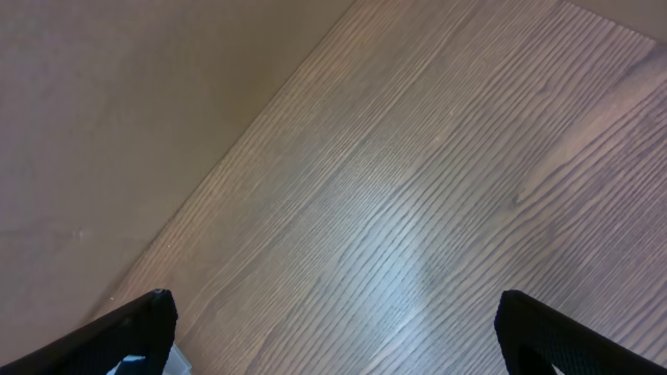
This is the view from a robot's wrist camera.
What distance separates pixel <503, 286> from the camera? Roughly 40.4 cm
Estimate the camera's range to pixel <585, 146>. Roughly 40.8 cm
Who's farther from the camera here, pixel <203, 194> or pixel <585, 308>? Pixel <203, 194>
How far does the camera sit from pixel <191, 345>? Roughly 51.2 cm
